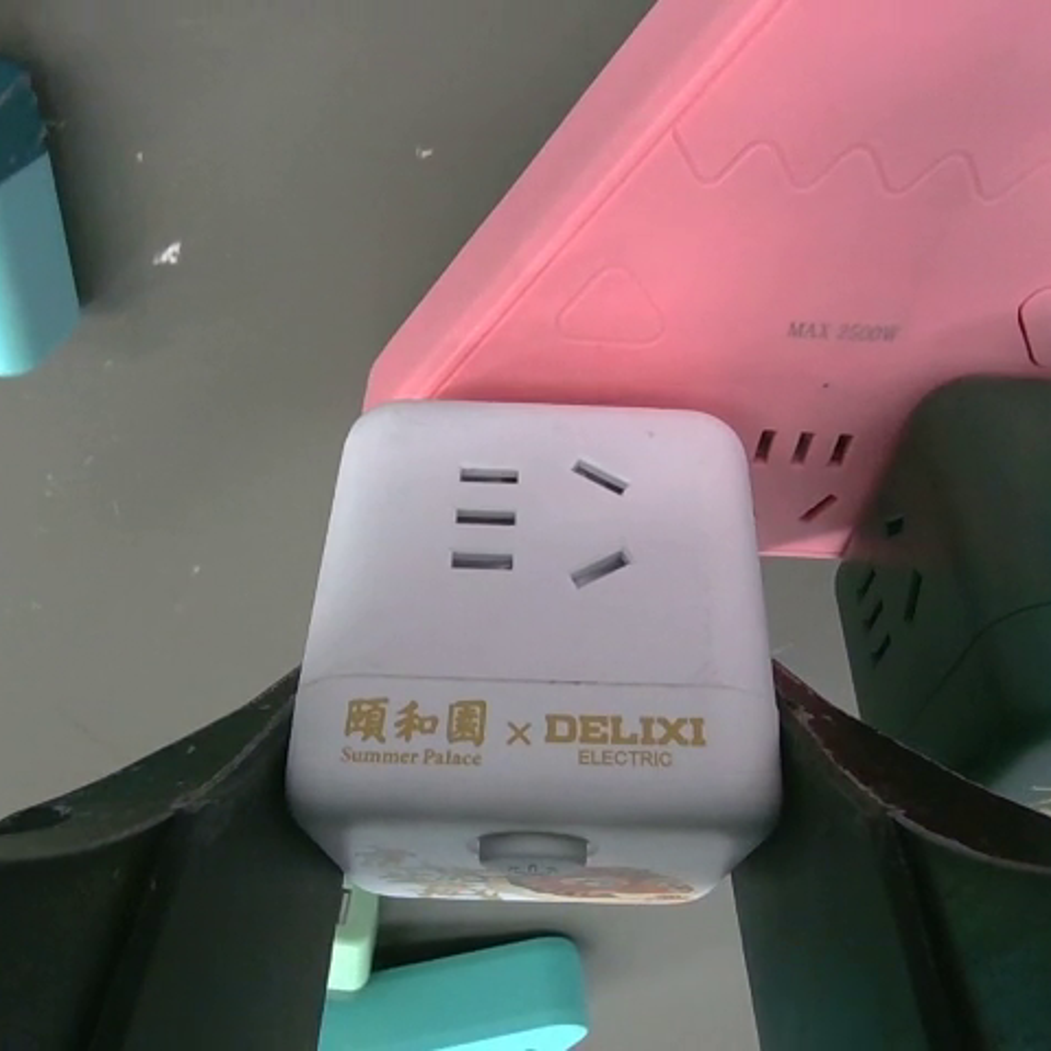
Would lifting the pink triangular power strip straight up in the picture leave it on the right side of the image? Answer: yes
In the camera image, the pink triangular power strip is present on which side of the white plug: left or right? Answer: right
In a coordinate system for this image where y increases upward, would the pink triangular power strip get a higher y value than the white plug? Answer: yes
